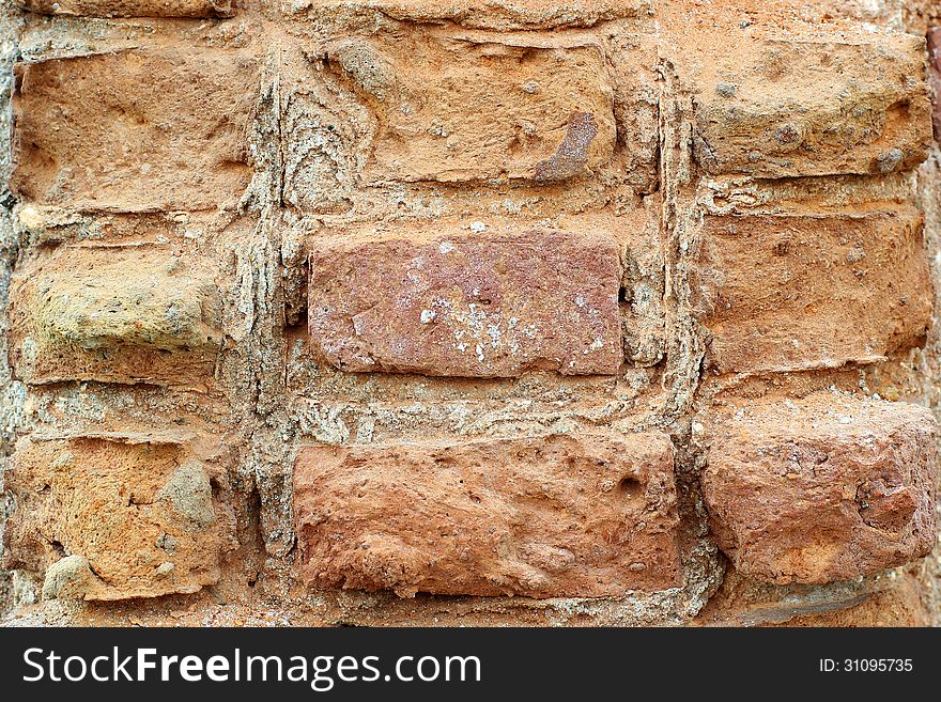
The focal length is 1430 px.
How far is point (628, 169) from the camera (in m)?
0.807
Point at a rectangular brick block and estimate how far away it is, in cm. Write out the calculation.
Location: (492, 517)
Edges: (296, 517), (675, 514)
Apparent size = √((675 − 296)² + (517 − 514)²) = 379 px
Actual size ≈ 20.5 cm
Depth = focal length × actual size ÷ apparent size = 1430 × 20.5 ÷ 379 = 77.3 cm
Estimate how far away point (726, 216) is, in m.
0.801
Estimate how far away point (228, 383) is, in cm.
79.0
